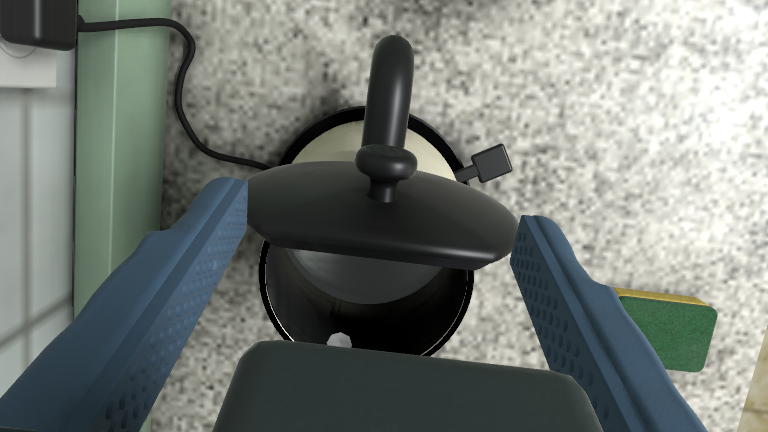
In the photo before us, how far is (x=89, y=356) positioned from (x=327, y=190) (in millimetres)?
136

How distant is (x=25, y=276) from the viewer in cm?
36.6

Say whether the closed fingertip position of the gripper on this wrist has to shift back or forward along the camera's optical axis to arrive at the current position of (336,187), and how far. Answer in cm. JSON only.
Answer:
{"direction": "forward", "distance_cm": 5.4}

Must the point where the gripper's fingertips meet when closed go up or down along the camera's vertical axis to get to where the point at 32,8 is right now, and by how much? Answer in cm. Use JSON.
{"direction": "up", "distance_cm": 10.9}

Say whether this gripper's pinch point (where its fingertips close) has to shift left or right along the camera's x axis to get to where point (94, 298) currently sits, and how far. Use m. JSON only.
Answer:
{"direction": "left", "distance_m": 0.053}

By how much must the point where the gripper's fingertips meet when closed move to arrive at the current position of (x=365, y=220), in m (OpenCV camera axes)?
(-0.006, 0.000, 0.032)

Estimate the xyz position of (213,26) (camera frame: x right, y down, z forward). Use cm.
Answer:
(-14.7, -16.3, 48.1)

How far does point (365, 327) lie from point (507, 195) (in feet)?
0.633

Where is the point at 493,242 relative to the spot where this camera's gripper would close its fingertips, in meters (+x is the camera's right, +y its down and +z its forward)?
(0.040, 0.008, 0.033)

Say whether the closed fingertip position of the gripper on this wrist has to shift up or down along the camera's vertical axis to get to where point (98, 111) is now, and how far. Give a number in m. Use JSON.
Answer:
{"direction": "up", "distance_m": 0.076}

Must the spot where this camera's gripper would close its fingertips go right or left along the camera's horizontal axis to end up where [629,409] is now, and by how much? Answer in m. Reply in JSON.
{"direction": "right", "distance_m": 0.042}

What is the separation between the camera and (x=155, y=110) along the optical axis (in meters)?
0.470

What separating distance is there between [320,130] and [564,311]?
0.384 metres

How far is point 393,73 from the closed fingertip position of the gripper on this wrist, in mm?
147

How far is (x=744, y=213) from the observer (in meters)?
0.522

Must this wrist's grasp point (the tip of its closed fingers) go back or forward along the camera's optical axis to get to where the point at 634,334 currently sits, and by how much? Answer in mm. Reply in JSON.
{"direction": "back", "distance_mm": 54}

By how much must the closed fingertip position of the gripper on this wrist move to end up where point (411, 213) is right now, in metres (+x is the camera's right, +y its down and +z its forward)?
(0.011, -0.003, 0.041)

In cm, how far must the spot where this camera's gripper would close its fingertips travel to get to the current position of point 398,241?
2.8

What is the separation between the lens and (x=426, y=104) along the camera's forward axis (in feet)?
1.631

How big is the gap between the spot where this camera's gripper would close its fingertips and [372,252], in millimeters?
34
